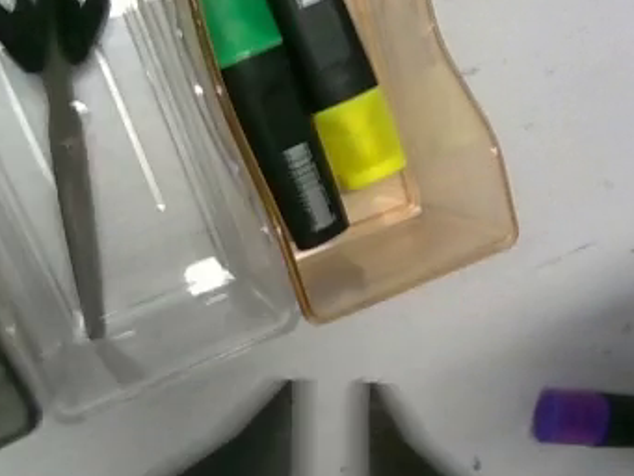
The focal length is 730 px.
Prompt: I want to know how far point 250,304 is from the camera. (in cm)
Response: 29.2 cm

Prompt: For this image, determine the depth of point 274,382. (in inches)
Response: 11.8 in

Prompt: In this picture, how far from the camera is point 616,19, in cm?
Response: 32.2 cm

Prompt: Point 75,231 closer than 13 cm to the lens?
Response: no

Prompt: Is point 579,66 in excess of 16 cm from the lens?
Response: yes

